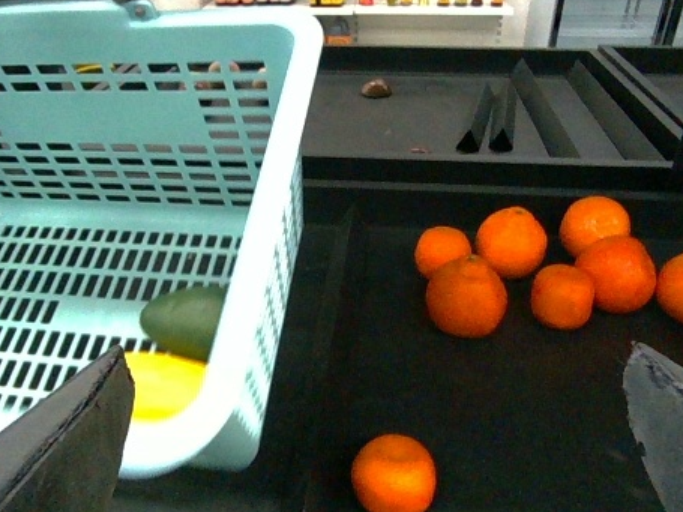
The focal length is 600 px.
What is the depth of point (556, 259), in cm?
86.3
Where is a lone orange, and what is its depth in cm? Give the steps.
Position in the image: (394, 476)
Edges: (352, 478), (437, 478)
Size in pixels = 437 - 352 = 85 px
Real size ≈ 7.6 cm
Depth = focal length · real size / size in pixels = 600 · 7.6 / 85 = 53.6 cm
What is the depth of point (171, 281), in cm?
50.2
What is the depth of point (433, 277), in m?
0.740
